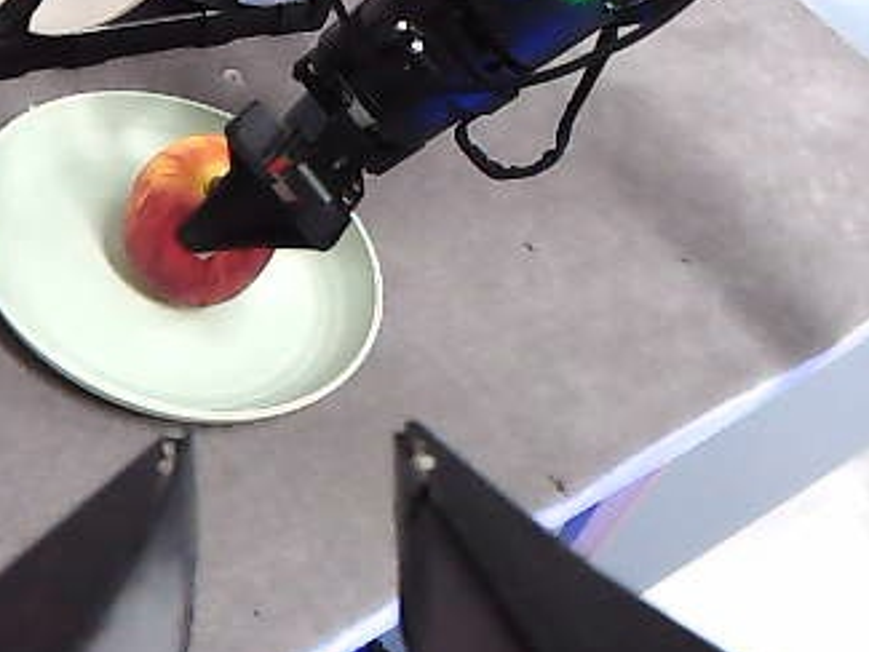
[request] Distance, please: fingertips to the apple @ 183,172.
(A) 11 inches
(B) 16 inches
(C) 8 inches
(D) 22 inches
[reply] B
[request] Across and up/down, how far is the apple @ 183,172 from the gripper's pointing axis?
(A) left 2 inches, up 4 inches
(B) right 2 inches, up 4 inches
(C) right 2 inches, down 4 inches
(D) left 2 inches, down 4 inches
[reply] D
